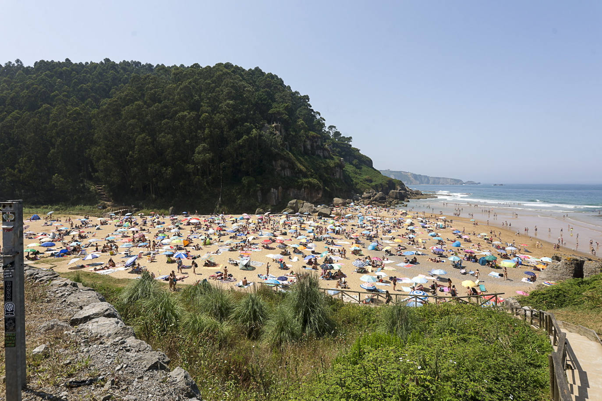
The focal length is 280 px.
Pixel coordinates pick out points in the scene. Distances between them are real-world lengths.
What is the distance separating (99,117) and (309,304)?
6221cm

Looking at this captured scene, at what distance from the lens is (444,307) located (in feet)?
34.1

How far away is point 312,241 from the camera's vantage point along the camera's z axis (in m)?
31.3

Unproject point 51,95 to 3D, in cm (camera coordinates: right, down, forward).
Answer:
(-5486, -2317, 6156)

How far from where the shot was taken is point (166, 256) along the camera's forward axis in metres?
24.3

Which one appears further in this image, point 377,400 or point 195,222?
point 195,222

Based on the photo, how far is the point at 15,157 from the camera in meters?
52.2

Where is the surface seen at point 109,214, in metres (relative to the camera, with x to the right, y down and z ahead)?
(-28.86, 2.08, 42.25)

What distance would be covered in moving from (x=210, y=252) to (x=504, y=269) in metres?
24.7

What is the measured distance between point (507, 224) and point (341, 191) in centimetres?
3806

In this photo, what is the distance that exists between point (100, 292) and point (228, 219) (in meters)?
32.1

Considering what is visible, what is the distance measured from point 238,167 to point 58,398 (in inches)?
2139

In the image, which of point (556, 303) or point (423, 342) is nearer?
point (423, 342)

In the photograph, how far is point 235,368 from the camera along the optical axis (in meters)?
5.96

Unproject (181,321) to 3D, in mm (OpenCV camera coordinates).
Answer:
(-3296, 3320, 7703)

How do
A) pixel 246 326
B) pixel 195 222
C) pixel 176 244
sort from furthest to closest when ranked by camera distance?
pixel 195 222, pixel 176 244, pixel 246 326

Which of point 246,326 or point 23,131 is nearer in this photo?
point 246,326

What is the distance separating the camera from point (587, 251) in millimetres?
30250

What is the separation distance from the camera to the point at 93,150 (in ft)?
165

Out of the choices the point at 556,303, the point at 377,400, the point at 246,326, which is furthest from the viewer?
the point at 556,303

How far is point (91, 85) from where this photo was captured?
71250 millimetres

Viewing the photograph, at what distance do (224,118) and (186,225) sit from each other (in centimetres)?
2585

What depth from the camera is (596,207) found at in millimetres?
74312
